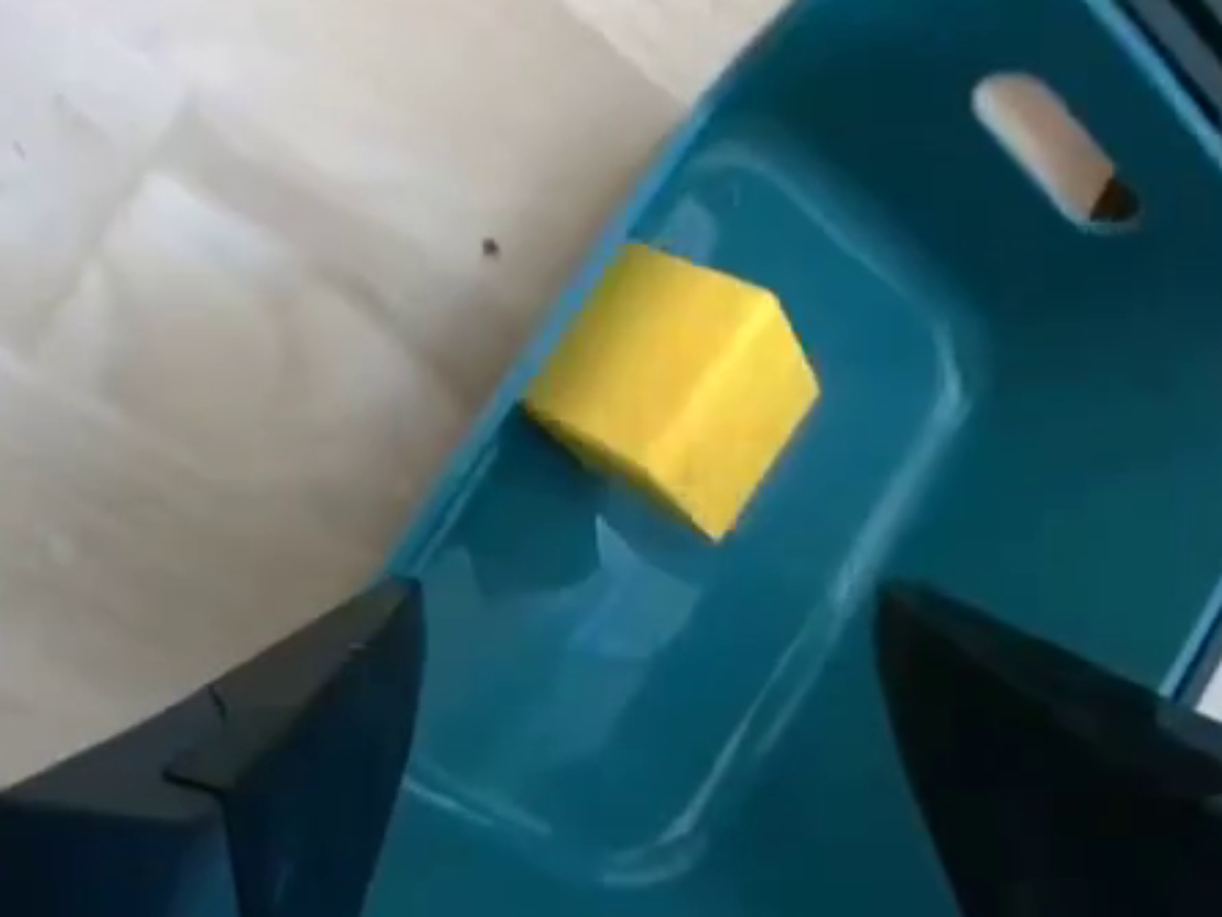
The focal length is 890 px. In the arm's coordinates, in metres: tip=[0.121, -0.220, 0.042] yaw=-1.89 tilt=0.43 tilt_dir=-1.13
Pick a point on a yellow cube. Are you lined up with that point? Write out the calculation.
Yellow cube: at (676, 385)
Spot straight below the gripper: (541, 543)
Offset right in the picture ≈ 0.010 m
Offset up in the picture ≈ 0.027 m
Picture right, in the arm's axes = (cos(yaw), sin(yaw)) = (cos(-1.89), sin(-1.89)) = (-0.314, -0.949)
Picture up, in the arm's axes = (-sin(yaw), cos(yaw)) = (0.949, -0.314)
Move = offset right × picture right + offset up × picture up = 0.010 × (-0.314, -0.949) + 0.027 × (0.949, -0.314) = (0.022, -0.018) m
Goal = tip + move = (0.121, -0.220) + (0.022, -0.018) = (0.143, -0.238) m
Length of the move = √(0.022² + (-0.018)²) = 0.028 m
Lined up (within 0.02 m)? 0.028 ≥ 0.02, so no
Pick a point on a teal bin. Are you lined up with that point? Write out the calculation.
Teal bin: at (1110, 372)
Spot straight below the gripper: (541, 543)
Offset right in the picture ≈ 0.094 m
Offset up in the picture ≈ 0.030 m
Picture right, in the arm's axes = (cos(yaw), sin(yaw)) = (cos(-1.89), sin(-1.89)) = (-0.314, -0.949)
Picture up, in the arm's axes = (-sin(yaw), cos(yaw)) = (0.949, -0.314)
Move = offset right × picture right + offset up × picture up = 0.094 × (-0.314, -0.949) + 0.030 × (0.949, -0.314) = (-0.001, -0.099) m
Goal = tip + move = (0.121, -0.220) + (-0.001, -0.099) = (0.120, -0.319) m
Length of the move = √((-0.001)² + (-0.099)²) = 0.099 m
Lined up (within 0.02 m)? 0.099 ≥ 0.02, so no
